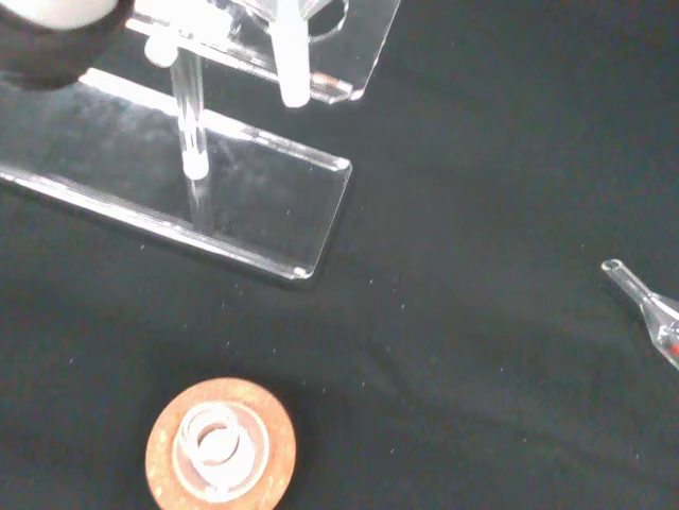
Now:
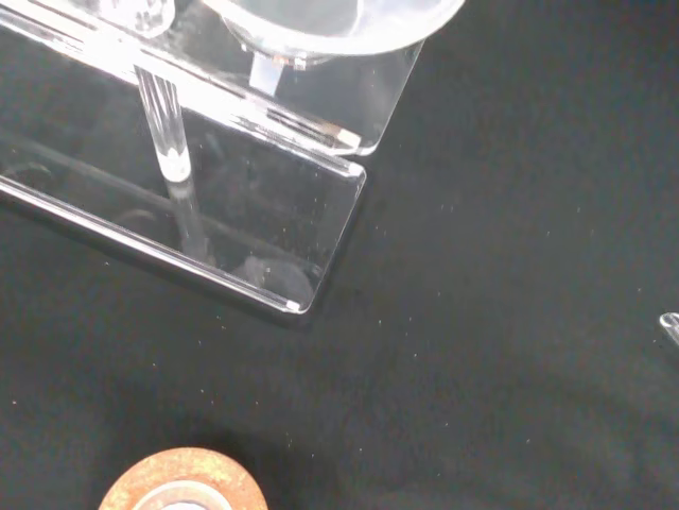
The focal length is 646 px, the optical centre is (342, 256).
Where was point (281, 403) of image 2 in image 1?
[295, 350]
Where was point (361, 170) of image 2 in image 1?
[347, 164]
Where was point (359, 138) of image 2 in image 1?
[351, 86]
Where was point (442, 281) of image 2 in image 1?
[421, 248]
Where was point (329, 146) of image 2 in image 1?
[329, 95]
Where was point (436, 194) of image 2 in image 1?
[410, 182]
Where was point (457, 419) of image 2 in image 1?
[442, 356]
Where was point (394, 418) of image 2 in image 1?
[389, 357]
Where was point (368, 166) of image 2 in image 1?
[353, 160]
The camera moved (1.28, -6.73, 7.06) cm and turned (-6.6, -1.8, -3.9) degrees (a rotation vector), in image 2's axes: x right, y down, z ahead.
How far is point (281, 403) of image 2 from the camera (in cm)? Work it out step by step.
Match in image 1: (295, 350)
Lens distortion: small
Corrected for the turn = (295, 350) rotated by (6.6, 1.8, 3.9) degrees = (312, 272)
Shift in y = 272 - 403 = -131 px
Pixels from centre = 272 - 256 = 16 px
Depth = (focal length × move down - pixels from centre × move ahead) / shift = (646 × (-6.73) - 16 × 7.06) / (-131) = (-4347.58 - 112.96) / (-131) = -4460.54 / (-131) = 34.0 cm
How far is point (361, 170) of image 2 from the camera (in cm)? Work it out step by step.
Match in image 1: (347, 164)
Lens distortion: small
Corrected for the turn = (347, 164) rotated by (6.6, 1.8, 3.9) degrees = (377, 88)
Shift in y = 88 - 170 = -82 px
Pixels from centre = 88 - 256 = -168 px
Depth = (focal length × move down - pixels from centre × move ahead) / shift = (646 × (-6.73) - (-168) × 7.06) / (-82) = (-4347.58 - (-1186.08)) / (-82) = -3161.5 / (-82) = 38.6 cm
